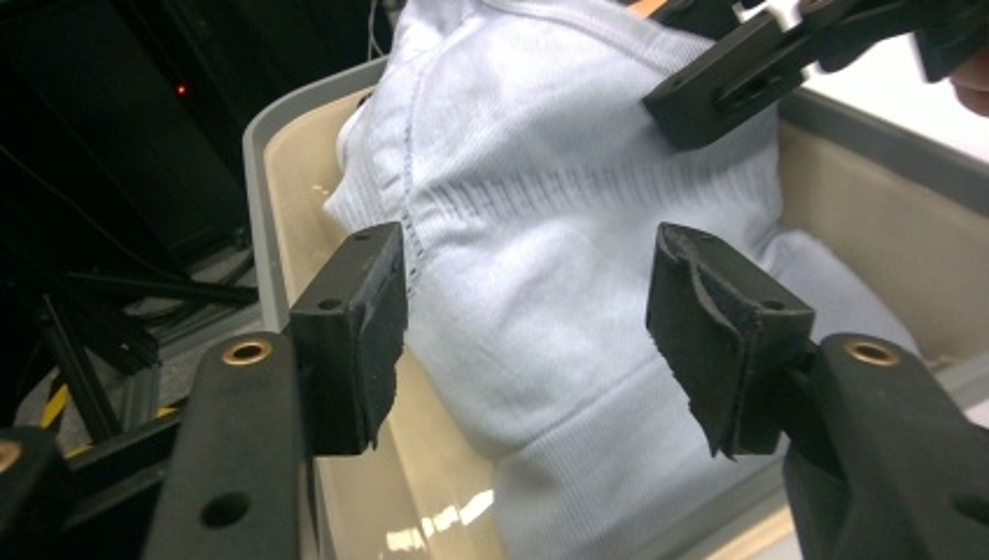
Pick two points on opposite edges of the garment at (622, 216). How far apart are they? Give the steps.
Actual size ≈ 15.1 cm
Opposite edges: (412, 342), (775, 126)
Apparent size = √((775 - 412)² + (342 - 126)²) = 422 px
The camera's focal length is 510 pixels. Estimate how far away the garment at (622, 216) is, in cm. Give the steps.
Depth = focal length · actual size / apparent size = 510 · 15.1 / 422 = 18.2 cm
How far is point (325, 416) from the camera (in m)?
0.077
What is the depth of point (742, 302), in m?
0.076
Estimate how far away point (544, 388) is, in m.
0.156
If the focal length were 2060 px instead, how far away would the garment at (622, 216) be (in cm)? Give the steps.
Depth = focal length · actual size / apparent size = 2060 · 15.1 / 422 = 73.7 cm
